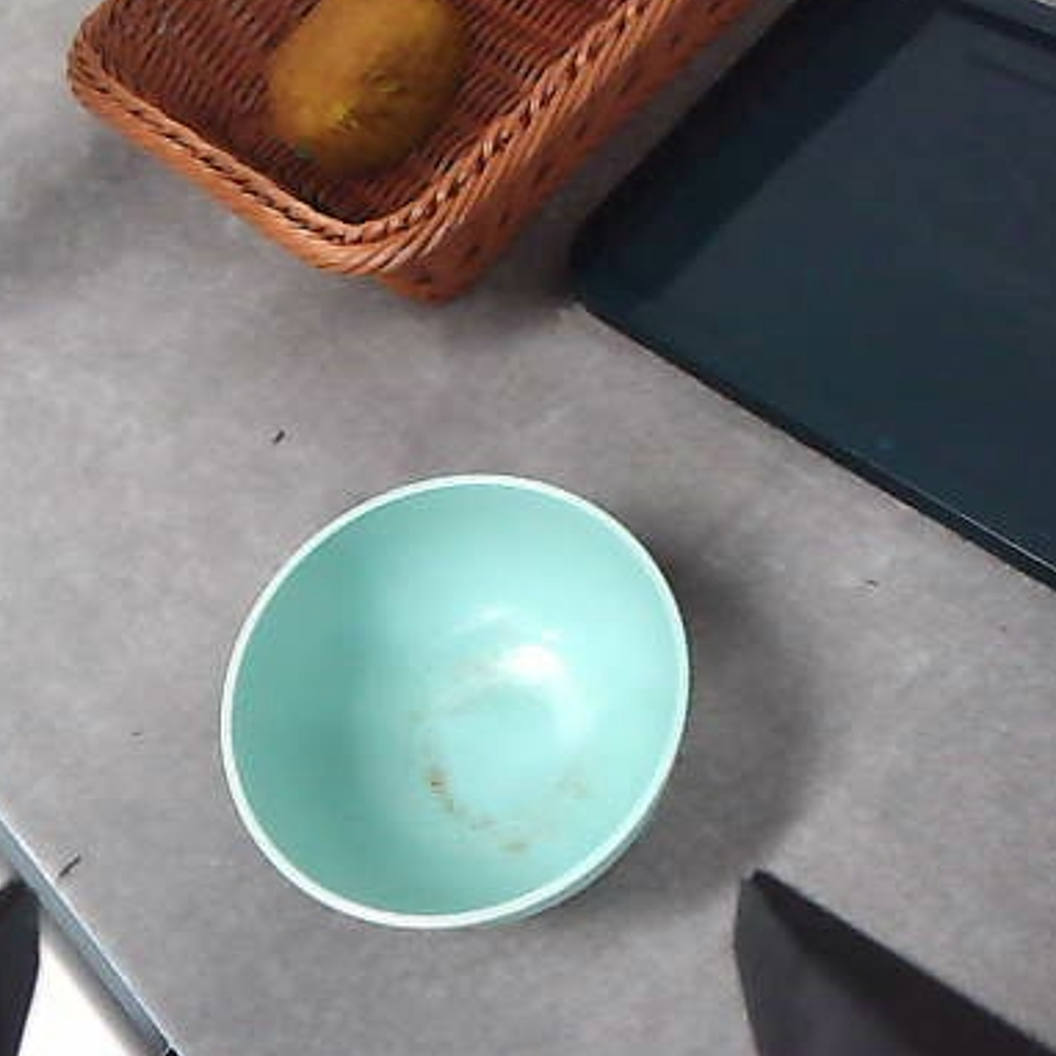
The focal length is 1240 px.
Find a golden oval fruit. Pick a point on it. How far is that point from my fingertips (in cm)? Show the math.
Where the fingertips would meet: pixel (396, 917), depth ≈ 12.3 cm
Golden oval fruit: pixel (369, 67), depth ≈ 41.7 cm
Forward = object depth − fingertip depth = 41.7 − 12.3 = 29.4 cm
Right of the fingertips ≈ -0.7 cm
Down from the fingertips ≈ -21.4 cm
Distance = √(forward² + right² + down²) = √(29.4² + (-0.7)² + (-21.4)²) = 36.4 cm
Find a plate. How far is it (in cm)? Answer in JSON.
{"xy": [946, 261], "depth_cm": 36.9}
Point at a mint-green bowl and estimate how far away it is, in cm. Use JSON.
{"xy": [457, 698], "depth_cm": 36.2}
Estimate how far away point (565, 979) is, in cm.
32.4
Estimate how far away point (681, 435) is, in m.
0.378
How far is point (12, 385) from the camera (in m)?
0.477
